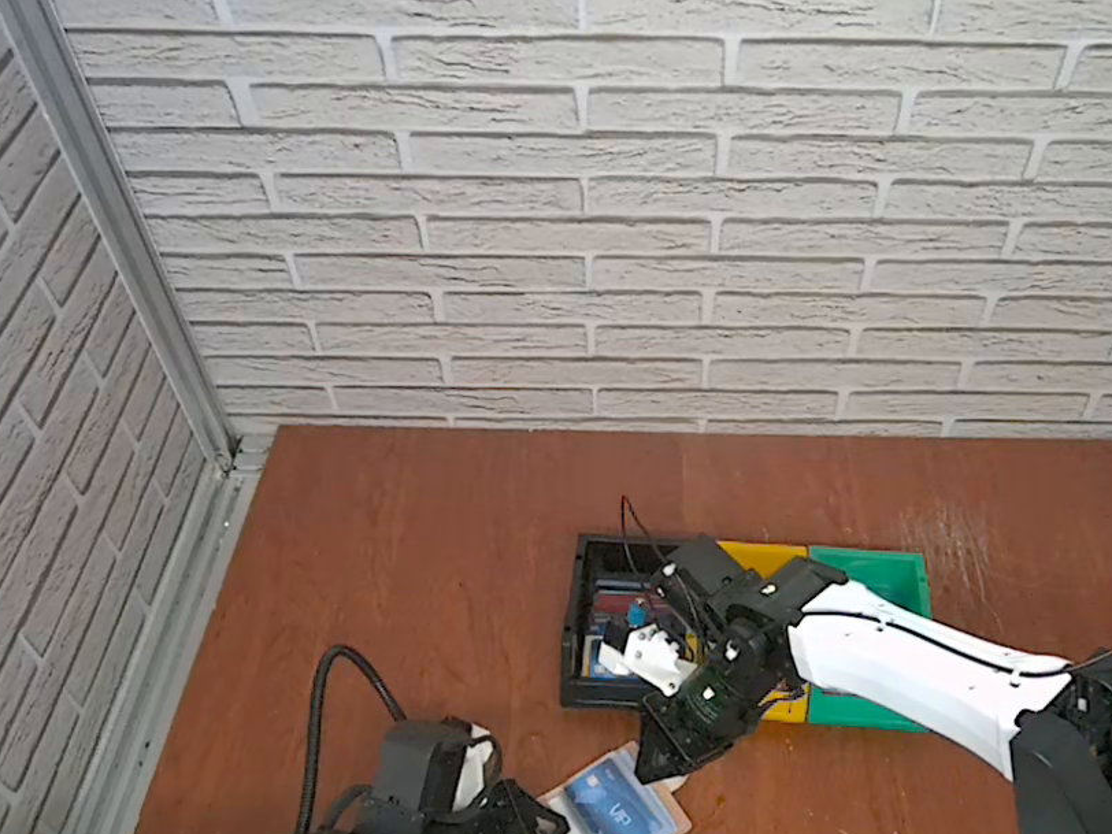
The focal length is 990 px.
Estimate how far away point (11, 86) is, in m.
0.868
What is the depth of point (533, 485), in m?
1.211
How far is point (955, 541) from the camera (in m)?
1.163
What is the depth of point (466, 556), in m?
1.133
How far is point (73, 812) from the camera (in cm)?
96.7
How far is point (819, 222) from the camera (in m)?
1.059
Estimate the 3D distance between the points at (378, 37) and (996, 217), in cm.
64.1
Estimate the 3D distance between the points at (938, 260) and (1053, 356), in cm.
21.8
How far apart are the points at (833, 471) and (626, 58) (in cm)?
54.2
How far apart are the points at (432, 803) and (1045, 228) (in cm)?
85.8
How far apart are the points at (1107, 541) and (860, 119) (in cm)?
56.5
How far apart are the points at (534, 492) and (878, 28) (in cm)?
61.5
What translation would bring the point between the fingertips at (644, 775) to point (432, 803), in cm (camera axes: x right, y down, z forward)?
-15.6, -1.3, -14.4
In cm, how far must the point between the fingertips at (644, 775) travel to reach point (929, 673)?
35.9
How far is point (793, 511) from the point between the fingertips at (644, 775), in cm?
43.0
